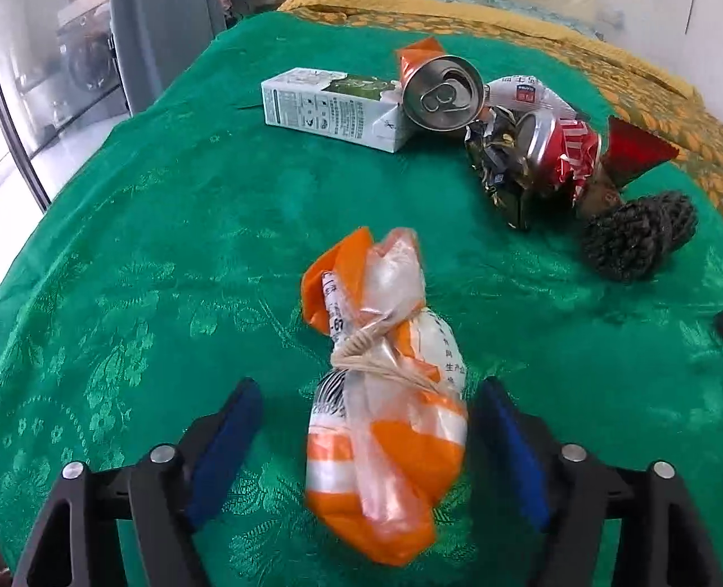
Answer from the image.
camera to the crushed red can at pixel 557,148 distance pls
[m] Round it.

The depth is 0.15 m.

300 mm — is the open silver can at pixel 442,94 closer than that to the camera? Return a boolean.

true

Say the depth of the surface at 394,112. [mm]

200 mm from the camera.

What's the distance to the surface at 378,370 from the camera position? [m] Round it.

About 0.09 m.

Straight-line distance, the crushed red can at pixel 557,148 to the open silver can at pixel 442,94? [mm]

About 81 mm, straight-line.

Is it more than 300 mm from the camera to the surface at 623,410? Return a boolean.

false

